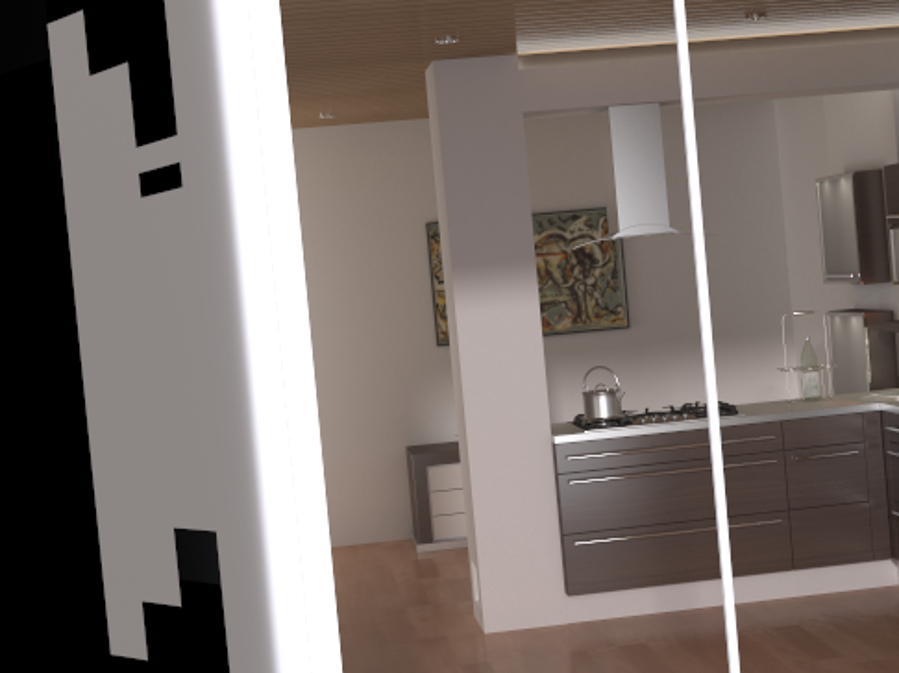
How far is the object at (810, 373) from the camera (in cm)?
821.7
